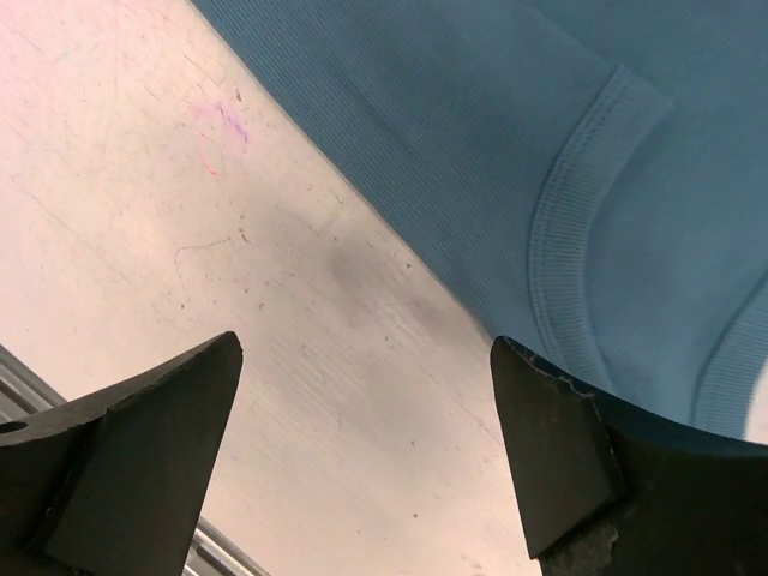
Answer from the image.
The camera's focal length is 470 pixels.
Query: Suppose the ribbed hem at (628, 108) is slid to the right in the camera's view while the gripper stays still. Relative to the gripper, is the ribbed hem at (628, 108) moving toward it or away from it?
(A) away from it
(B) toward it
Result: (A) away from it
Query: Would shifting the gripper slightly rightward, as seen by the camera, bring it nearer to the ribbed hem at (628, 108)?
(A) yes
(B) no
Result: (A) yes
